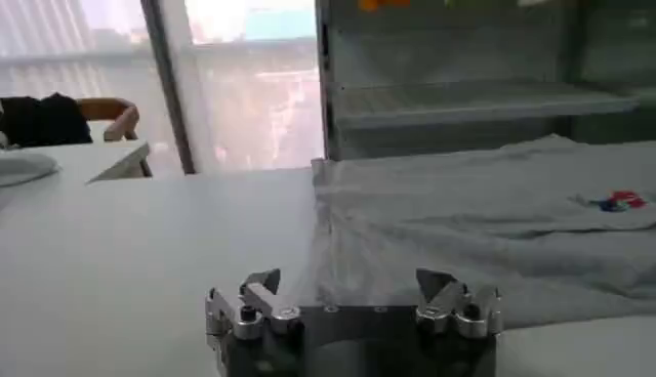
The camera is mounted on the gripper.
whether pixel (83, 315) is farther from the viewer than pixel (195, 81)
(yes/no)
No
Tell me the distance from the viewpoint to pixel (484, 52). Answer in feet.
4.2 ft
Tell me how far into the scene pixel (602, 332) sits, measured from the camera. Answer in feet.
0.7 ft
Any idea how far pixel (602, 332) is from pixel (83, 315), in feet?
1.1 ft
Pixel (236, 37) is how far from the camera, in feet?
4.8 ft
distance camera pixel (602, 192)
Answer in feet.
1.2 ft
